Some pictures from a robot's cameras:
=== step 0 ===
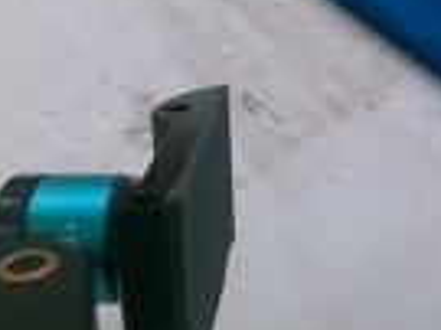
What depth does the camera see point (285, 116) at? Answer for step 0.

I'd estimate 21.8 cm.

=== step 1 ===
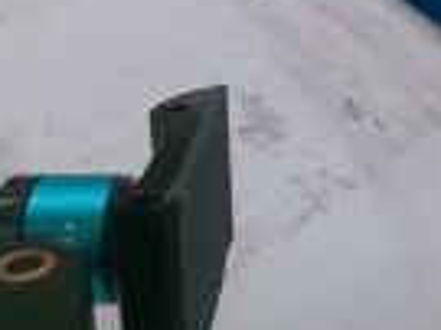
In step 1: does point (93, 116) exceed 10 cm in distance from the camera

Yes

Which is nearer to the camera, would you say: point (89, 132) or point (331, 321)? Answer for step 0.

I'd say point (331, 321).

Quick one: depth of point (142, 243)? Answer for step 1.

Looks like 8.1 cm.

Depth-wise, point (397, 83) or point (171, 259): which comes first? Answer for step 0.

Point (171, 259) is closest.

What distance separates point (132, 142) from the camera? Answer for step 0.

Approximately 20.8 cm.

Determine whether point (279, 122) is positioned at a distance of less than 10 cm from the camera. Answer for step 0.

No

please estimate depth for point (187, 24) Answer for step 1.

Its depth is about 24.8 cm.

